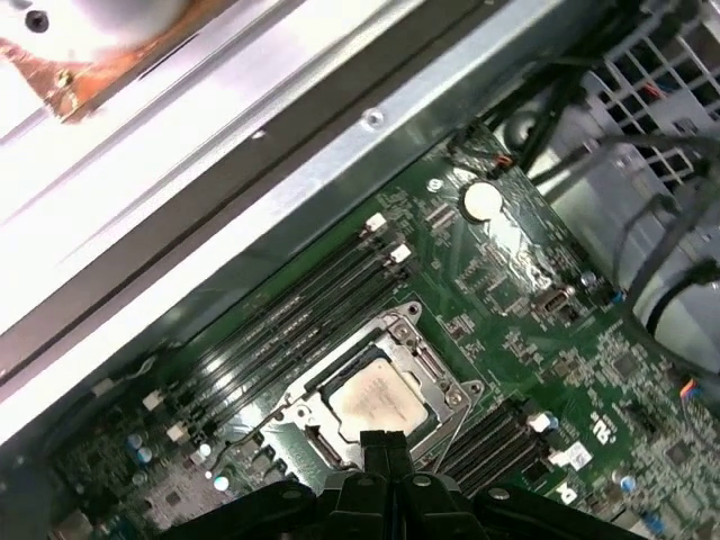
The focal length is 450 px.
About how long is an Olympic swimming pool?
50 metres
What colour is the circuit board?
The circuit board is green.
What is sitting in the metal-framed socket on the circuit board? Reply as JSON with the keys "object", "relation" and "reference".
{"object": "processor chip", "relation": "in", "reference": "metal-framed socket"}
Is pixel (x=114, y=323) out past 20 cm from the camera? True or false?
false
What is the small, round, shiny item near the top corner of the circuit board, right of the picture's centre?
A coin cell battery
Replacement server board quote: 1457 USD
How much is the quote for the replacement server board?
The quote for the replacement server board is 1457 USD.
